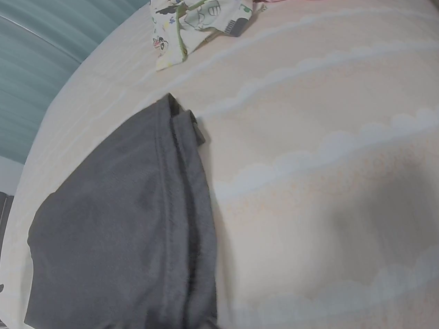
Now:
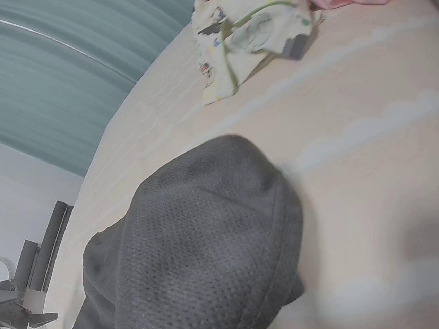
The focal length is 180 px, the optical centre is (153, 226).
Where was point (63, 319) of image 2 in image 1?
[19, 297]
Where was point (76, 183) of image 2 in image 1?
[16, 171]
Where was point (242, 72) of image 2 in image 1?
[192, 45]
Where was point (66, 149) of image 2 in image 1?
[5, 134]
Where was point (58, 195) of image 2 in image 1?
out of view
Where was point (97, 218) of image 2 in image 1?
[47, 188]
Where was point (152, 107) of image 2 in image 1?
[104, 80]
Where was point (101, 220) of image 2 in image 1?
[53, 187]
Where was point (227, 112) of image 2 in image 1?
[178, 74]
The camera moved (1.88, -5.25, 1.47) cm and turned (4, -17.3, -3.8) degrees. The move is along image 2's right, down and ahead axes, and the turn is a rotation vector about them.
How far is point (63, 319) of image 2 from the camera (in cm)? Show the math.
Same point in image 1: (19, 297)
Lens distortion: too large to triangulate
Estimated depth ≈ 39.7 cm
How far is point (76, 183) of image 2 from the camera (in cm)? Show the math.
Same point in image 1: (16, 171)
Lens distortion: too large to triangulate
Estimated depth ≈ 246.5 cm
